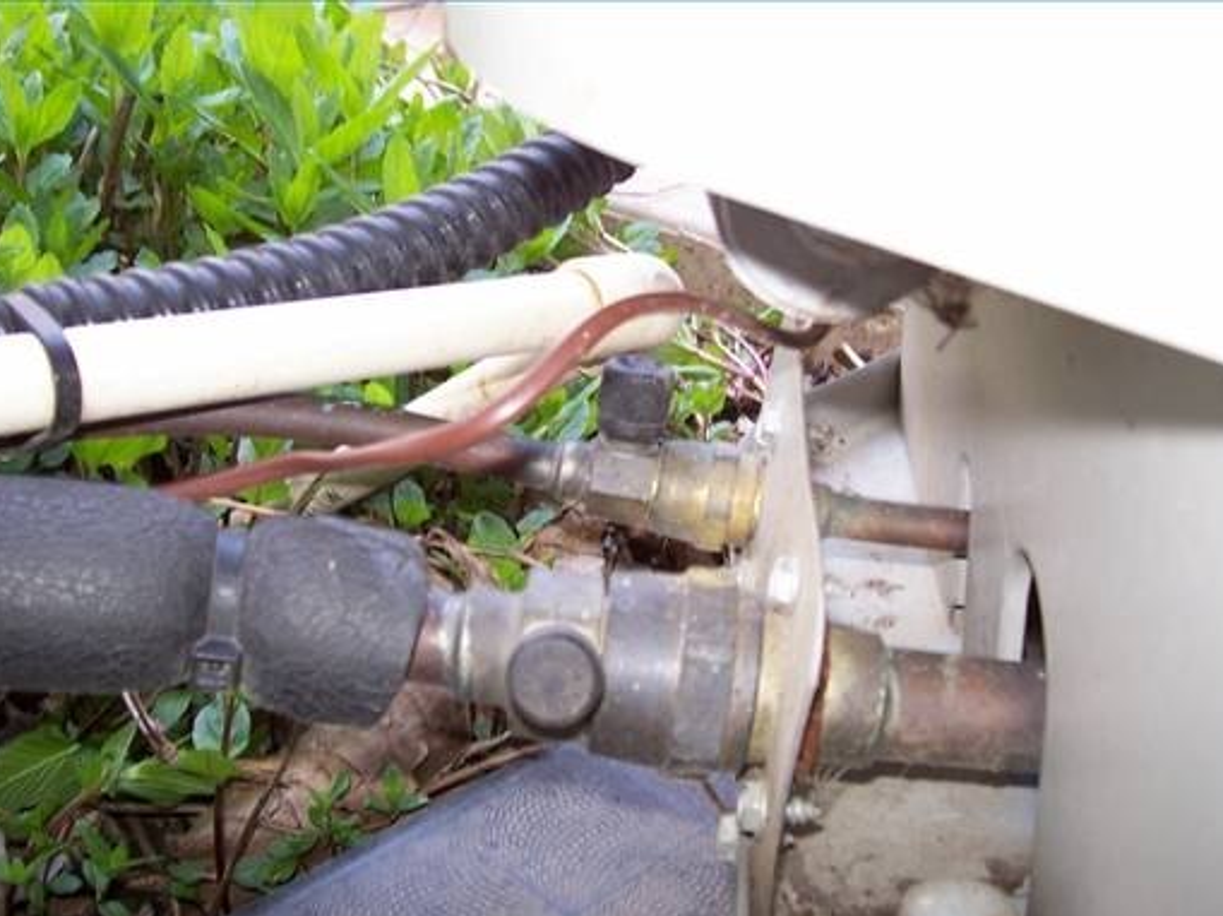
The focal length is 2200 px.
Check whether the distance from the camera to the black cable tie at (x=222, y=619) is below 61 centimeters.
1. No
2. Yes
2

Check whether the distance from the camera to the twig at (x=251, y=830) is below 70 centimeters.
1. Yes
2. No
1

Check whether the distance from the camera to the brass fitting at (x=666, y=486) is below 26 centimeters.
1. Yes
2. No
2

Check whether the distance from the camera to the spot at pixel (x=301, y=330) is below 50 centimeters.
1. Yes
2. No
1

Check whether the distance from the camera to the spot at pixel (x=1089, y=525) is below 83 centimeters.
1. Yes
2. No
1

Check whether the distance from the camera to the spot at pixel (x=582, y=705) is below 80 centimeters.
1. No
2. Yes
2

